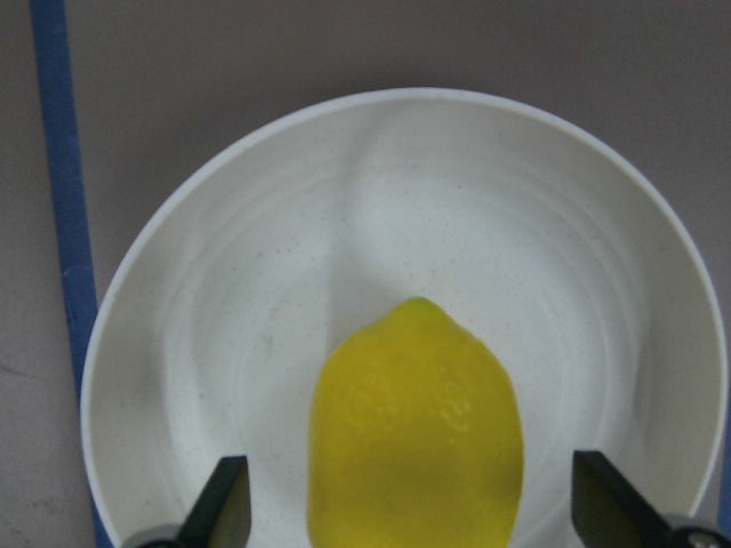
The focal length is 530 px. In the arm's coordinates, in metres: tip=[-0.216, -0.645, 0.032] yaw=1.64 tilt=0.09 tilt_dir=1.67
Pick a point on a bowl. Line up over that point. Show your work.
Bowl: at (468, 200)
Where the gripper would land: (406, 465)
Gap right in the picture: about 0.024 m
Gap up in the picture: about 0.080 m
Picture right, in the arm's axes = (cos(yaw), sin(yaw)) = (cos(1.64), sin(1.64)) = (-0.069, 0.998)
Picture up, in the arm's axes = (-sin(yaw), cos(yaw)) = (-0.998, -0.069)
Move = gap right * picture right + gap up * picture up = 0.024 * (-0.069, 0.998) + 0.080 * (-0.998, -0.069) = (-0.081, 0.018) m
Goal = tip + move = (-0.216, -0.645) + (-0.081, 0.018) = (-0.297, -0.627) m
Length of the move = sqrt((-0.081)^2 + 0.018^2) = 0.083 m
Lined up before the move (within 0.02 m)? 0.083 >= 0.02, so no
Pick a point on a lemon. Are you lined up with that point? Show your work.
Lemon: at (417, 440)
Where the gripper would land: (406, 465)
Gap right in the picture: about -0.003 m
Gap up in the picture: about 0.020 m
Picture right, in the arm's axes = (cos(yaw), sin(yaw)) = (cos(1.64), sin(1.64)) = (-0.069, 0.998)
Picture up, in the arm's axes = (-sin(yaw), cos(yaw)) = (-0.998, -0.069)
Move = gap right * picture right + gap up * picture up = -0.003 * (-0.069, 0.998) + 0.020 * (-0.998, -0.069) = (-0.020, -0.004) m
Goal = tip + move = (-0.216, -0.645) + (-0.020, -0.004) = (-0.236, -0.649) m
Length of the move = sqrt((-0.020)^2 + (-0.004)^2) = 0.02040 m
Lined up (within 0.02 m)? 0.02040 >= 0.02, so no
